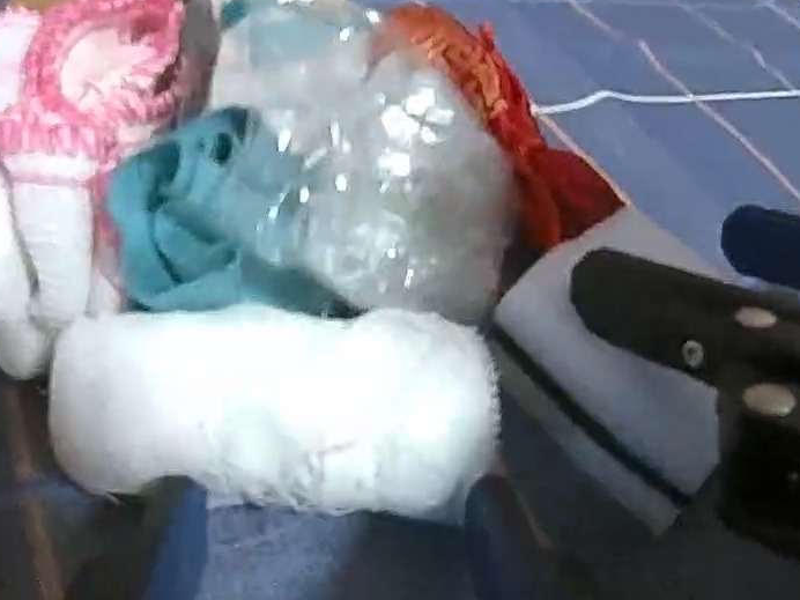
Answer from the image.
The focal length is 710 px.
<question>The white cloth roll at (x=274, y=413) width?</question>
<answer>0.03 m</answer>
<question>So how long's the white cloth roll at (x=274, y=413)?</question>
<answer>0.08 m</answer>
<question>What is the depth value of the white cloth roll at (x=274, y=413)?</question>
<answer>0.11 m</answer>
